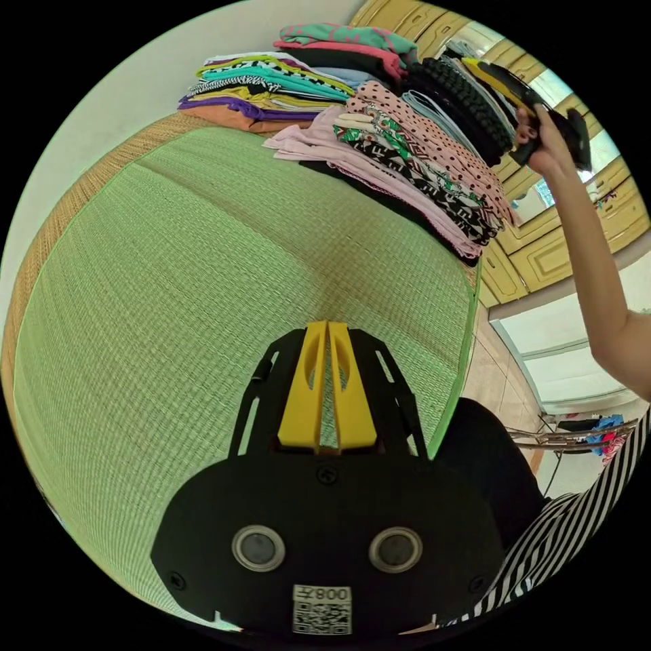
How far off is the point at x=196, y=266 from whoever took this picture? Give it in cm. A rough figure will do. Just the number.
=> 18
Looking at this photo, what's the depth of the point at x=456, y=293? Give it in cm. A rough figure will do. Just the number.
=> 28
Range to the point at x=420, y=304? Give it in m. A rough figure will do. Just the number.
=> 0.25
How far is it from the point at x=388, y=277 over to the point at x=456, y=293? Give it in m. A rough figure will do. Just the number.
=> 0.14
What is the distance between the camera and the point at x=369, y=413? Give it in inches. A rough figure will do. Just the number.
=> 3
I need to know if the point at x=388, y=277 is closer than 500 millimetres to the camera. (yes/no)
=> yes
